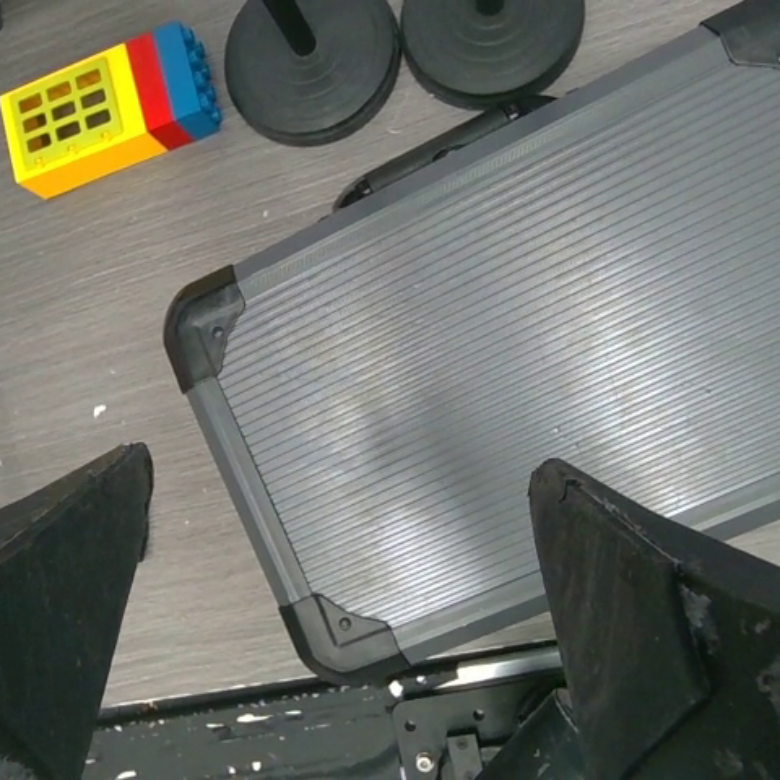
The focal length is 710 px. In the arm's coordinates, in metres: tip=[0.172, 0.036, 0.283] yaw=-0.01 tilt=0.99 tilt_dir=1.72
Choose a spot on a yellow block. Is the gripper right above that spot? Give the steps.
Yellow block: at (80, 137)
Where the gripper would land: (431, 462)
Gap right in the image ≈ -0.232 m
Gap up in the image ≈ 0.204 m
Image right, in the arm's axes = (cos(yaw), sin(yaw)) = (cos(-0.01), sin(-0.01)) = (1.000, -0.010)
Image up, in the arm's axes = (-sin(yaw), cos(yaw)) = (0.010, 1.000)
Move = gap right · image right + gap up · image up = -0.232 · (1.000, -0.010) + 0.204 · (0.010, 1.000) = (-0.230, 0.206) m
New position = tip + move = (0.172, 0.036) + (-0.230, 0.206) = (-0.058, 0.242) m
Distance to move = √((-0.230)² + 0.206²) = 0.309 m
Lined up (within 0.02 m)? 0.309 ≥ 0.02, so no
